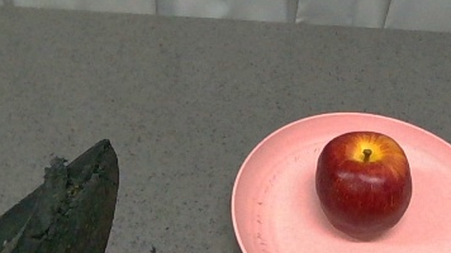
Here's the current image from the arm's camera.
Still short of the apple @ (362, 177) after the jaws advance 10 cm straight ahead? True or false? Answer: true
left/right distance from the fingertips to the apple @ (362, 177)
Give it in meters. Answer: right: 0.055
